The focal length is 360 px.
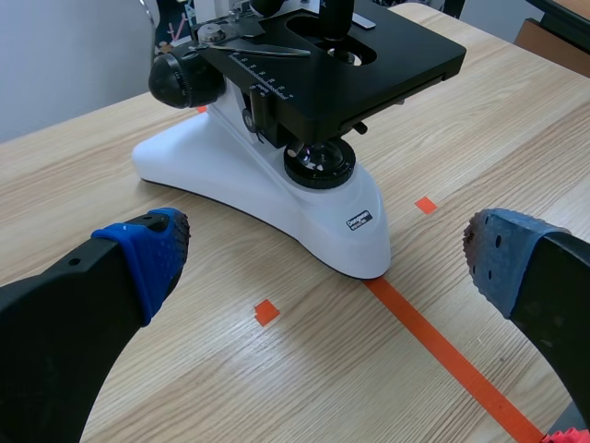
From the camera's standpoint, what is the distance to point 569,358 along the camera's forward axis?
8.2 cm

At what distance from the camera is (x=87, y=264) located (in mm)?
77

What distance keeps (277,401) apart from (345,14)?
11.23 inches

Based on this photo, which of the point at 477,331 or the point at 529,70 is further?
the point at 529,70

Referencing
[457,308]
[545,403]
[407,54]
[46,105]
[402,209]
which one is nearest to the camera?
[407,54]

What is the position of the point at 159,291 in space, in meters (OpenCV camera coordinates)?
(-0.039, 0.018, 0.102)

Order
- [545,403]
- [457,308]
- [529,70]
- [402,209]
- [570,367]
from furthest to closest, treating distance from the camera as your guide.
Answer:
1. [529,70]
2. [402,209]
3. [457,308]
4. [545,403]
5. [570,367]

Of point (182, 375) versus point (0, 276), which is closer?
point (182, 375)

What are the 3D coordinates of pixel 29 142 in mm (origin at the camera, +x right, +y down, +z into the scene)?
(-342, -109, 455)

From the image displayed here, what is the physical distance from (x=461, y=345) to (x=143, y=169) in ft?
1.18

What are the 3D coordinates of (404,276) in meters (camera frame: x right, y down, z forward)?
(0.101, 0.046, 0.345)

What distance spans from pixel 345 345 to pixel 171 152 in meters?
0.26

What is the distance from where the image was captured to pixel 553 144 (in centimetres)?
47.3

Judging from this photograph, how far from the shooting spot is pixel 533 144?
47.2 cm

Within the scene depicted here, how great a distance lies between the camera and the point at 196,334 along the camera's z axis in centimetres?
30.6

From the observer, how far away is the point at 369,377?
287 millimetres

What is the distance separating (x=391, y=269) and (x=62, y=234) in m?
0.33

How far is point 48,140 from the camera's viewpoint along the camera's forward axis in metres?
0.46

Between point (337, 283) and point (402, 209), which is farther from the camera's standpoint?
point (402, 209)

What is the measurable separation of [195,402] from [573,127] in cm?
57.9

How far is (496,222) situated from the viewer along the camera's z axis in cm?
9.8

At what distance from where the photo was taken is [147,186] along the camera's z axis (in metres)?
0.41

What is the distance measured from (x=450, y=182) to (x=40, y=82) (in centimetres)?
129.3
